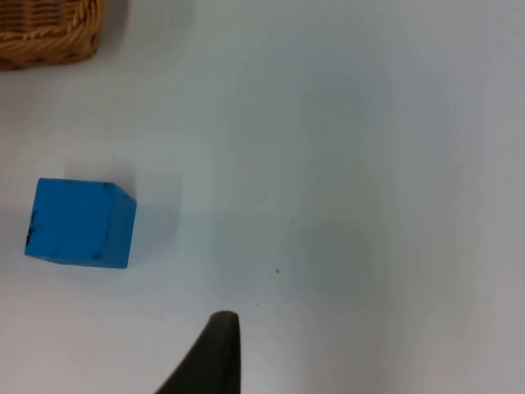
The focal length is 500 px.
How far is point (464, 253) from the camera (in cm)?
34.2
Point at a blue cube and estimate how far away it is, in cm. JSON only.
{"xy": [77, 224], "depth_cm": 30.7}
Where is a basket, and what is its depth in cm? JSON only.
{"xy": [50, 36], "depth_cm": 31.9}
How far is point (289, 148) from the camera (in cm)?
36.5
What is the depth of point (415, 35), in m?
0.382
